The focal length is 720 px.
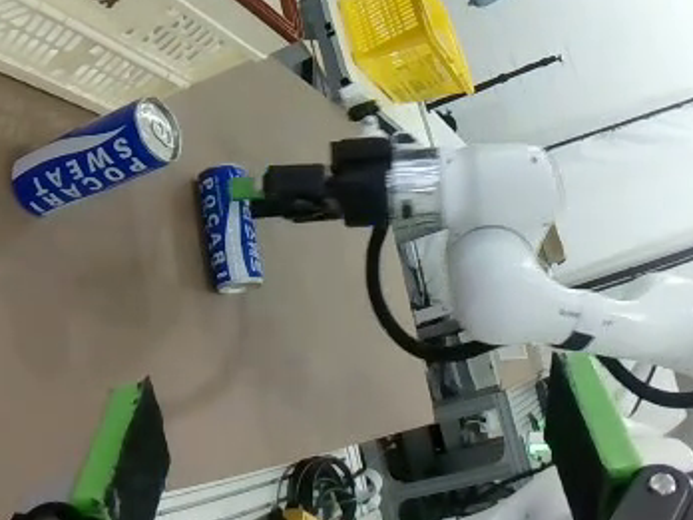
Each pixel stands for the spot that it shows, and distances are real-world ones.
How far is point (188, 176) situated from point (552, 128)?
4.176 meters

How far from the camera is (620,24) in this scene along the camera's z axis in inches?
173.32

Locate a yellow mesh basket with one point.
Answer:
(403,28)

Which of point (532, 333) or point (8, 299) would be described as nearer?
point (8, 299)

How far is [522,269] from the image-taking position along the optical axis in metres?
0.714

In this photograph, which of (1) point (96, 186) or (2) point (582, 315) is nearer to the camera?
(1) point (96, 186)

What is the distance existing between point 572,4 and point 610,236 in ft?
5.259

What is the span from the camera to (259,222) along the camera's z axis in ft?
2.958

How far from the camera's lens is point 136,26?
520 millimetres

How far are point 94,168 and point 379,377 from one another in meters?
0.711

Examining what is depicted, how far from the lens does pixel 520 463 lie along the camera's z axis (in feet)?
8.768

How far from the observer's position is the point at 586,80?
14.753ft

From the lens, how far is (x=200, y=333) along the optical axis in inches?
27.94

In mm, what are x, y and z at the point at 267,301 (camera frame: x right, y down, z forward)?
(-94, 51, 861)

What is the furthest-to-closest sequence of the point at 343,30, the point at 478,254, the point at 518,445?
1. the point at 518,445
2. the point at 343,30
3. the point at 478,254

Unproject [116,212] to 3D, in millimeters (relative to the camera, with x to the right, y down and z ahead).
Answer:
(-211, -42, 638)

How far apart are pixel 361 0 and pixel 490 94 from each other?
328.5 centimetres

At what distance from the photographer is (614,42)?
4418 millimetres
